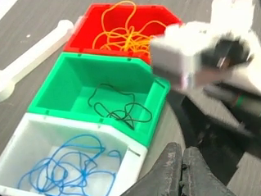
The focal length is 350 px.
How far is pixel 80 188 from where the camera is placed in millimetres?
523

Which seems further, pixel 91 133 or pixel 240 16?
pixel 91 133

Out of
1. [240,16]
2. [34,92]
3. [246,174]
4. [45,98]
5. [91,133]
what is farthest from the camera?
[34,92]

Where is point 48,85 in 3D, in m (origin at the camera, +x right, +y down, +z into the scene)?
(-0.122, -0.018, 0.566)

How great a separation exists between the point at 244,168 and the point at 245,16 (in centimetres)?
32.9

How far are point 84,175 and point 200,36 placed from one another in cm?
39.3

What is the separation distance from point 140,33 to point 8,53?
0.975 ft

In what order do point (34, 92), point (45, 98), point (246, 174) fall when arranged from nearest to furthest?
point (246, 174), point (45, 98), point (34, 92)

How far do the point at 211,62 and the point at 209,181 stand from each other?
0.10 m

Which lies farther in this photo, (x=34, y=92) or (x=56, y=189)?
(x=34, y=92)

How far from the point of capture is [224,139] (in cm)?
28.7

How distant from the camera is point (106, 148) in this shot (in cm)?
52.0

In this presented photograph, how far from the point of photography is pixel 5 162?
0.50 metres

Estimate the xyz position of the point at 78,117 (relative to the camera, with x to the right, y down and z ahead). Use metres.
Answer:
(-0.070, 0.028, 0.505)

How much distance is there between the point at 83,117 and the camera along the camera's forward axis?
19.80 inches

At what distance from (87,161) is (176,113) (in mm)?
302

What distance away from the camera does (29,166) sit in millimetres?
544

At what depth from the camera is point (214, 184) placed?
95 mm

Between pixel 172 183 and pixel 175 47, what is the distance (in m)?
0.10

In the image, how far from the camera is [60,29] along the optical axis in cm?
73.3

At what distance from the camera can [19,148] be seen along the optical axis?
1.713ft

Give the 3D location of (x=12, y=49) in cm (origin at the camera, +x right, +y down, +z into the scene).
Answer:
(-23.7, -9.8, 77.3)
